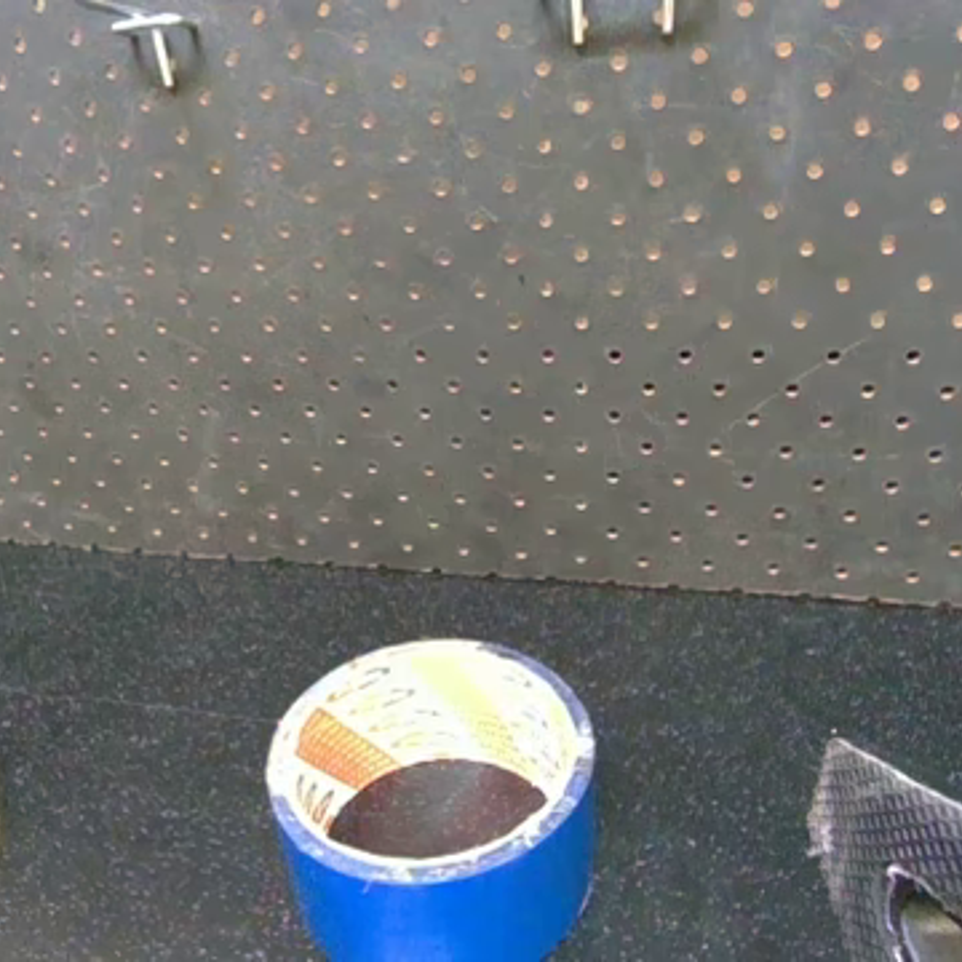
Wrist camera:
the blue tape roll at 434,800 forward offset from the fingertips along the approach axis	0.125 m
